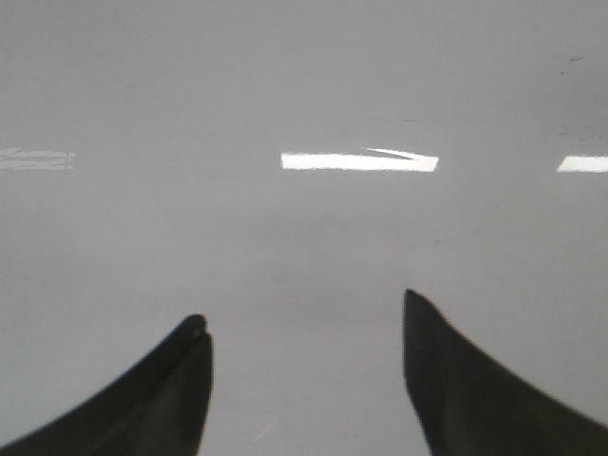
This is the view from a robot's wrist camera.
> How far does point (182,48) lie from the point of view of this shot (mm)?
around 387 mm
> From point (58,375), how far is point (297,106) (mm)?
around 308 mm
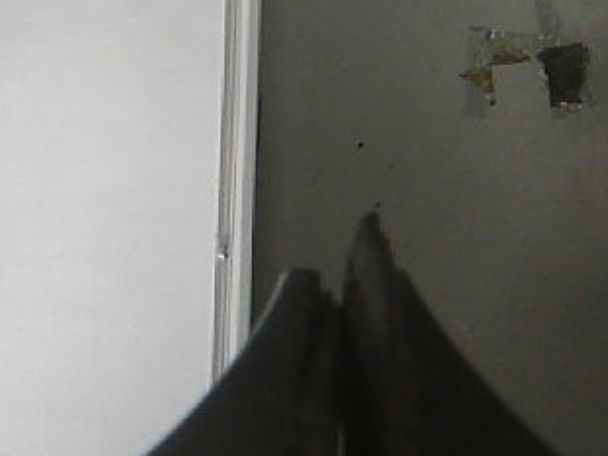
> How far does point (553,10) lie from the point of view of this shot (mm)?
around 1018 mm
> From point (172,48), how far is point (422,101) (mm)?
around 710 mm
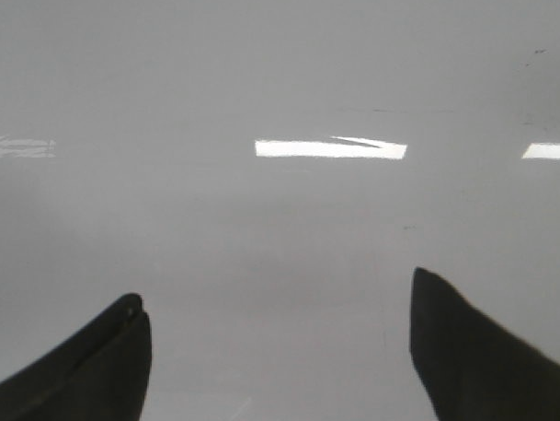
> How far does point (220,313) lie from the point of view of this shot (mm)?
around 393 mm
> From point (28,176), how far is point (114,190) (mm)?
around 78 mm
